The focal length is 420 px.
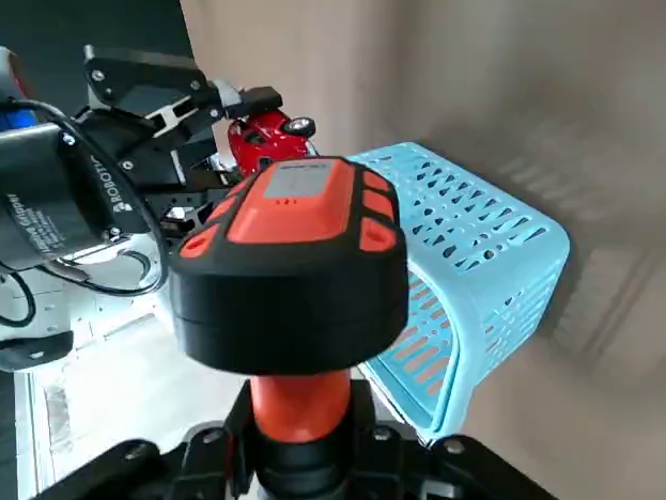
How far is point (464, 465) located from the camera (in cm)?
9.4

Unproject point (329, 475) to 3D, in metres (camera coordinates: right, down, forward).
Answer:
(-0.001, 0.068, 0.124)

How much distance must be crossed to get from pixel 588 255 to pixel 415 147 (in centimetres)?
23.7

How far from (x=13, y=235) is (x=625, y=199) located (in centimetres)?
44.5

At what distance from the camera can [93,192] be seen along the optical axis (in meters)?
0.245

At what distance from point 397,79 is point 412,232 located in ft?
0.805

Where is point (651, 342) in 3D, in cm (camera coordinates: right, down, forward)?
(29.2, 8.5, 37.7)

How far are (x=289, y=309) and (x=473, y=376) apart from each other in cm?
30.2

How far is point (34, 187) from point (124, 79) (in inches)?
3.07

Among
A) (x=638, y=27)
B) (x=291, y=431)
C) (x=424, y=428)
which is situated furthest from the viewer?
(x=424, y=428)

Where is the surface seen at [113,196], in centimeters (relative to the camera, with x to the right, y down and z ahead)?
(-13.2, -3.3, 24.8)

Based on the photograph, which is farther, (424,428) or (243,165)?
(424,428)

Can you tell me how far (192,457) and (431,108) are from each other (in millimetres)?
485

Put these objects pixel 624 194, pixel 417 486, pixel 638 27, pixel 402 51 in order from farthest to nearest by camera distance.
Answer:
1. pixel 402 51
2. pixel 624 194
3. pixel 638 27
4. pixel 417 486

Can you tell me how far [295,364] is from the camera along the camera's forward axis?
0.335ft

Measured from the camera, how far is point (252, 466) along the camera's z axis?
12.2 cm

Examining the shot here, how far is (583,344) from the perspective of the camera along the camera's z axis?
0.446 meters

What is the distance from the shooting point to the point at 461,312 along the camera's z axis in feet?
1.072

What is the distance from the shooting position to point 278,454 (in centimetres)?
12.2

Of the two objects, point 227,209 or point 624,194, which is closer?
point 227,209

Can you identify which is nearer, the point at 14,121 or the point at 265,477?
the point at 265,477

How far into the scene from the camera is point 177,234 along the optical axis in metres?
0.272

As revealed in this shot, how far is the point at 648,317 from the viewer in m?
0.371
